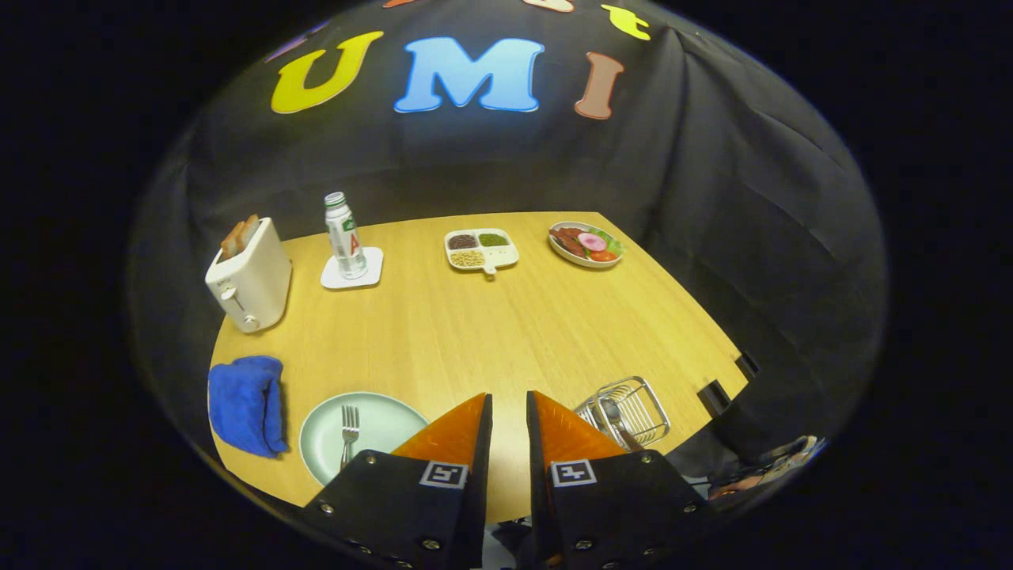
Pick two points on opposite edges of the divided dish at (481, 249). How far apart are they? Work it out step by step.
Actual size ~ 16.2 cm
Edge pixels: (445, 251), (517, 251)
Apparent size = 517 - 445 = 72 px
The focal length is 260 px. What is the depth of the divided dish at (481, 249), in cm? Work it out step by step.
Depth = focal length * actual size / apparent size = 260 * 16.2 / 72 = 58.5 cm
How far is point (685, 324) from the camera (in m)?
0.481
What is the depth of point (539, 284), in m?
0.522
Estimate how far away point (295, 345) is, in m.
0.314
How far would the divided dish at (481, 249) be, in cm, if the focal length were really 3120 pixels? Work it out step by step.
Depth = focal length * actual size / apparent size = 3120 * 16.2 / 72 = 702.0 cm
